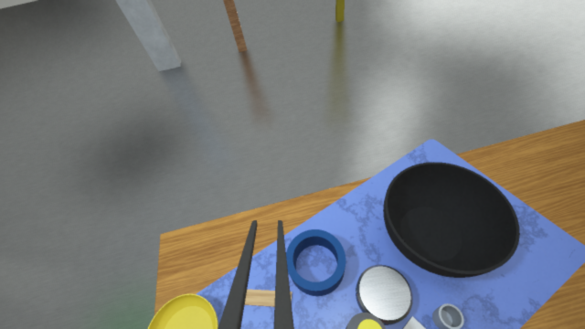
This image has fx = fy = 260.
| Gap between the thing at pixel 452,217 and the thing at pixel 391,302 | 25 millimeters |
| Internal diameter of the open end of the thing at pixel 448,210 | 182 millimeters |
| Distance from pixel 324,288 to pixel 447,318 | 193 millimeters |
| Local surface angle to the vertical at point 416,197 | 40 degrees |
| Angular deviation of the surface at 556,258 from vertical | 90 degrees |
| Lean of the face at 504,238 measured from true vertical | 9 degrees |
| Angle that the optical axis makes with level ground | 53 degrees |
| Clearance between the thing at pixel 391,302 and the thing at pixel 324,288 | 25 millimeters |
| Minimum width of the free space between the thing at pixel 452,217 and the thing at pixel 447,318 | 37 millimeters |
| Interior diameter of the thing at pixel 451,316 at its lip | 27 millimeters |
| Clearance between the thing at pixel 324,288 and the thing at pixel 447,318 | 144 millimeters |
